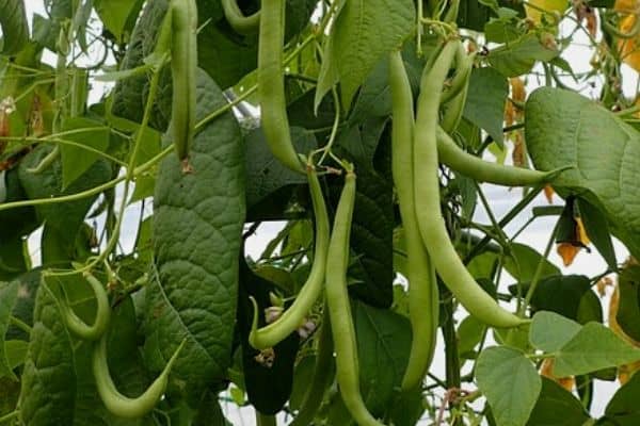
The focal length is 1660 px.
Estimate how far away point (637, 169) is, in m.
0.85
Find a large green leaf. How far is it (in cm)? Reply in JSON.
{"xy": [198, 248], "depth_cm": 84.8}
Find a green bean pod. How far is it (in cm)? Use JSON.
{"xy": [412, 230], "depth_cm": 81.2}
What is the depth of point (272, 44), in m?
0.80
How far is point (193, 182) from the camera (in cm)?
86.0
